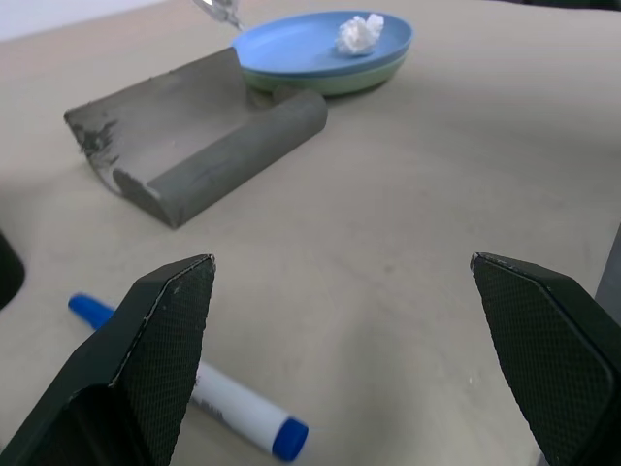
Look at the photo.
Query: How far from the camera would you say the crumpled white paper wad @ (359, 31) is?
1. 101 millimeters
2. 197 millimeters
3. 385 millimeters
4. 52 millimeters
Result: 3
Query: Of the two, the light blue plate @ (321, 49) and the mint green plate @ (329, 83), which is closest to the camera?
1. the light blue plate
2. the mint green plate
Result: 2
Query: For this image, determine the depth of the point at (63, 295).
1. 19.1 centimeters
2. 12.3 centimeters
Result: 1
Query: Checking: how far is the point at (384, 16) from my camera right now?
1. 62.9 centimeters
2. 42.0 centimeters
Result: 2
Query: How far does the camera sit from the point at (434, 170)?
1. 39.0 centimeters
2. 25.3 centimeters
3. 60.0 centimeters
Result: 2
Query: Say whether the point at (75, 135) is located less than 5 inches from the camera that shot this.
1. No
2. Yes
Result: 1
